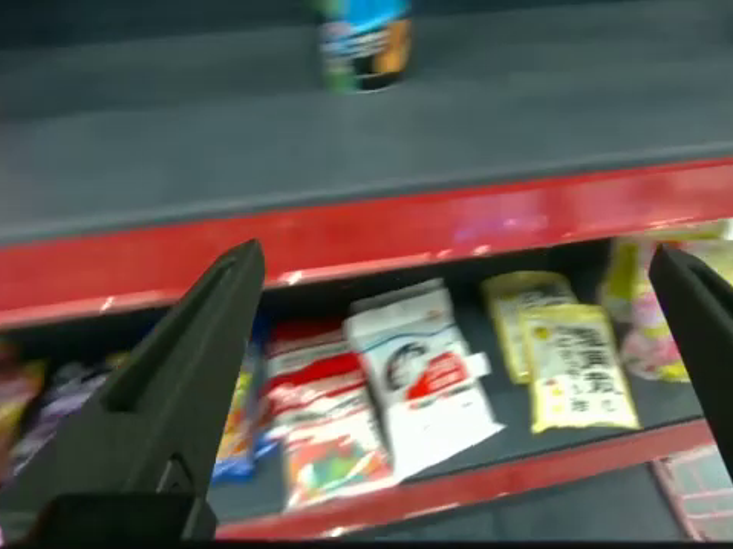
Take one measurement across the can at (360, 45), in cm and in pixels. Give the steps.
Real size ~ 6.4 cm
Opposite edges: (322, 45), (409, 45)
Size in pixels = 409 - 322 = 87 px
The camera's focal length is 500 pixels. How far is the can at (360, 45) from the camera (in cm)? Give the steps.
Depth = focal length * real size / size in pixels = 500 * 6.4 / 87 = 36.8 cm
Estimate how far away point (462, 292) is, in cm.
77.1
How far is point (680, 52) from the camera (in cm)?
43.2
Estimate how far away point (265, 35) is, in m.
0.467
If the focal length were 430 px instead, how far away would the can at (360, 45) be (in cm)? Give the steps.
Depth = focal length * real size / size in pixels = 430 * 6.4 / 87 = 31.6 cm
